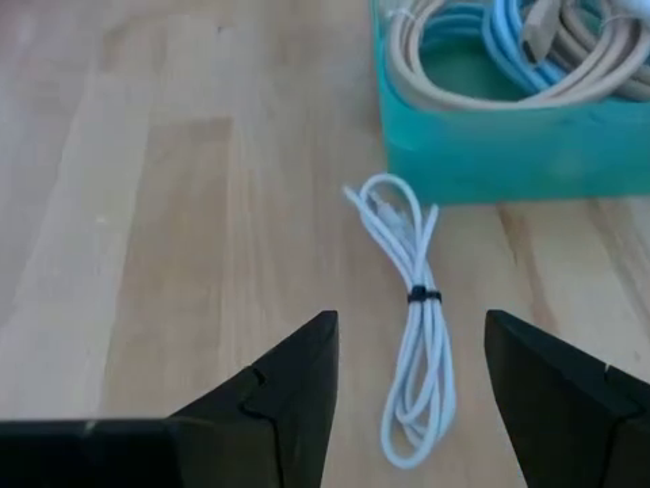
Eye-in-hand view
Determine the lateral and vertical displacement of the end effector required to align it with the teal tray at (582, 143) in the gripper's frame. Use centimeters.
8.8 cm to the right, then 3.2 cm up
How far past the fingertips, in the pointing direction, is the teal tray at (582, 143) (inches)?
4.3 in
